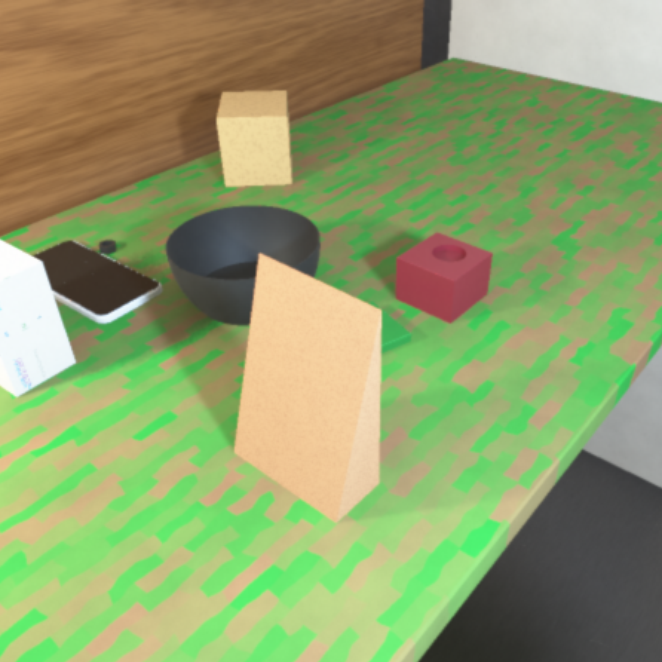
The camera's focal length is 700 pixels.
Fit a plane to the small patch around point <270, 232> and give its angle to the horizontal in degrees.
~76 deg.
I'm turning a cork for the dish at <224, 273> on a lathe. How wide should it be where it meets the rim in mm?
~136mm.
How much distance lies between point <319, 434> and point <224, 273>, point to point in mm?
~296mm.
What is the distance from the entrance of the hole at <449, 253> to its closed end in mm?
~6mm.
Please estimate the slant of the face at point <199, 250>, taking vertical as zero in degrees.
~18 deg.
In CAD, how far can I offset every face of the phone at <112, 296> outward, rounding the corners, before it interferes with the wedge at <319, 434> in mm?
~209mm.
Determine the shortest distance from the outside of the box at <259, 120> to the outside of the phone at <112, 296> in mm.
~200mm.
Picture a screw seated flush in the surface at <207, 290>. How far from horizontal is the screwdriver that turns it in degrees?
~7 deg.
